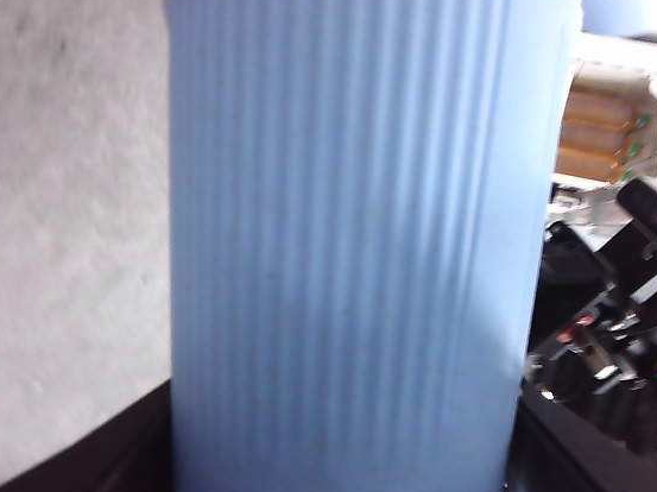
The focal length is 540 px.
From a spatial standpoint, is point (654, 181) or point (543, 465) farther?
point (654, 181)

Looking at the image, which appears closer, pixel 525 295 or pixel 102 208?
pixel 525 295

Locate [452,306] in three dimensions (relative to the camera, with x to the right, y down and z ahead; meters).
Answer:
(0.017, 0.008, 0.072)

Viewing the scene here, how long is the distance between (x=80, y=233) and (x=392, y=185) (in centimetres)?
28.0

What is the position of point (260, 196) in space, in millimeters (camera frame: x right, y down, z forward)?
(-9, -6, 70)

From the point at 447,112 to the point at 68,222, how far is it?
0.904ft

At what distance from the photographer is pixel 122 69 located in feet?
0.986

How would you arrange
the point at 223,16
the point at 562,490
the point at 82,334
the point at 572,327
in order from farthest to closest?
the point at 82,334 → the point at 572,327 → the point at 562,490 → the point at 223,16

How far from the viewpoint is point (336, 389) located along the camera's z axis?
72mm

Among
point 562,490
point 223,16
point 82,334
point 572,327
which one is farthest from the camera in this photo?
point 82,334

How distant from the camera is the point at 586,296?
0.996 ft

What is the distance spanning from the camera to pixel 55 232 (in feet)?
0.946

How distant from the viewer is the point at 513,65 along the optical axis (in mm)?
67

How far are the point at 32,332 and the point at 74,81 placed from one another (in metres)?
0.133

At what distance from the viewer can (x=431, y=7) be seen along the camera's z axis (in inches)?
2.50

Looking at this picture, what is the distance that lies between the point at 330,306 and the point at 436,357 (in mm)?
16

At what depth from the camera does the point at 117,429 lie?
95 mm

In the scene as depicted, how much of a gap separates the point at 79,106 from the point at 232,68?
0.245m

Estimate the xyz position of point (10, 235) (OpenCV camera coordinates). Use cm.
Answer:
(-15.1, -0.5, 26.3)

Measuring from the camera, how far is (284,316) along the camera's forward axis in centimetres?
7.2

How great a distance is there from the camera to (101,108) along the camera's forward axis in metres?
0.294

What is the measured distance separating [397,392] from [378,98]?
39 millimetres

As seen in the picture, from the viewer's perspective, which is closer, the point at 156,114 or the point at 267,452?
the point at 267,452
